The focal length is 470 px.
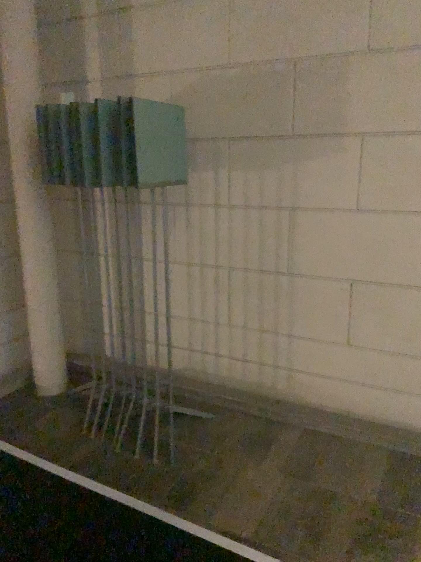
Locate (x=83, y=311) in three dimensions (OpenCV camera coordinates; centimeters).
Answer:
(-99, 29, 366)

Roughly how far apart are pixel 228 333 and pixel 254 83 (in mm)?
1568

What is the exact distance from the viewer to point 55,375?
122 inches

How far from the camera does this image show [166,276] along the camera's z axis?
3221 mm

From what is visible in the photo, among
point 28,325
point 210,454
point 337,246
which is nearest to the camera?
point 210,454

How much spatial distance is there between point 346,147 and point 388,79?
0.38m

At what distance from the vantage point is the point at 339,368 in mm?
2816

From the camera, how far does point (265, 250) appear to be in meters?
2.88

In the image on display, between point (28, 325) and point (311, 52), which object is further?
point (28, 325)

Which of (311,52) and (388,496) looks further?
(311,52)

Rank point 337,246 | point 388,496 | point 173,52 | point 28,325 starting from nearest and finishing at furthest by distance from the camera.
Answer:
point 388,496 → point 337,246 → point 173,52 → point 28,325

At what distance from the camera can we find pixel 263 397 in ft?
9.96

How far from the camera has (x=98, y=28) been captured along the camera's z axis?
3.07 meters

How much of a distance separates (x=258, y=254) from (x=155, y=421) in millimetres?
1185

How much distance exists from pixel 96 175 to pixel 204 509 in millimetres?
1651

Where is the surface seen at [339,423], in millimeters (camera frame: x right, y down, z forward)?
(758, 865, 2713)

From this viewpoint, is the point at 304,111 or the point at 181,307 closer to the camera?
the point at 304,111

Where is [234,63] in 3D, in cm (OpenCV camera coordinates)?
(15, -123, 271)

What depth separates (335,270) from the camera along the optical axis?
2.70 m

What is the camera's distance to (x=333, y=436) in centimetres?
262

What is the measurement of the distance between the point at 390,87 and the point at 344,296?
1.14 meters

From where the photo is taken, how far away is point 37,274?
9.81ft

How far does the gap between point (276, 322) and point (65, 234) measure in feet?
5.52
